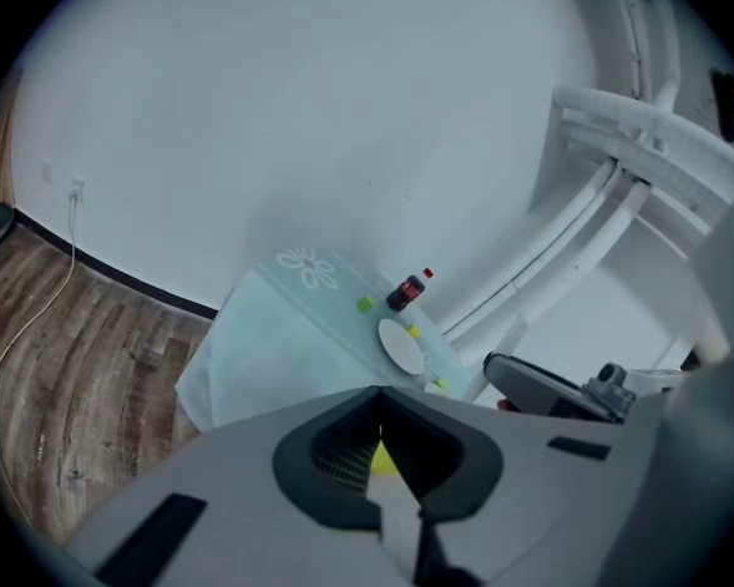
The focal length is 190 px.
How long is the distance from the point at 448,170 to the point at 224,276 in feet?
3.26

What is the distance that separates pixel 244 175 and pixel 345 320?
560 millimetres

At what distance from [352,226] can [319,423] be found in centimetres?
71.4

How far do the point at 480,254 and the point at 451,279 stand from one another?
0.22 meters

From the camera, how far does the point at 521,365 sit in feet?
0.35

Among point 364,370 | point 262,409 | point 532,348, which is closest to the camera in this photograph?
point 262,409

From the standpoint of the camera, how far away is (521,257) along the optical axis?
0.65 meters

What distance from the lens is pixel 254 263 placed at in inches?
26.84

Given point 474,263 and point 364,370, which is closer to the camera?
point 364,370

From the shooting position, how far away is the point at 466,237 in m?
0.89

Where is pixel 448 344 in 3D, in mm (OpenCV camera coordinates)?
(336, 212, 726)

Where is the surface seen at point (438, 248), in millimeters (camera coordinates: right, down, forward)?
(352, -225, 889)

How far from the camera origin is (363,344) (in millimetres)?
345

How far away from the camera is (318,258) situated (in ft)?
1.51

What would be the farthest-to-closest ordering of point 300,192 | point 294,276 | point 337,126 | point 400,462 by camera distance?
point 300,192 → point 337,126 → point 294,276 → point 400,462

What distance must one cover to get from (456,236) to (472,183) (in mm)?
262

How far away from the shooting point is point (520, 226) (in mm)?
849

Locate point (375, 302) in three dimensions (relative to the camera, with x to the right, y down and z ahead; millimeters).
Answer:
(24, 24, 517)

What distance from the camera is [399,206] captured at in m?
0.70

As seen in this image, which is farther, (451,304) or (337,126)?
(451,304)

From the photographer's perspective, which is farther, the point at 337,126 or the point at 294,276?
the point at 337,126

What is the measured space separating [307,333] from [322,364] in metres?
0.05

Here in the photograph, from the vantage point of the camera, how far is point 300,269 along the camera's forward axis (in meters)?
0.37
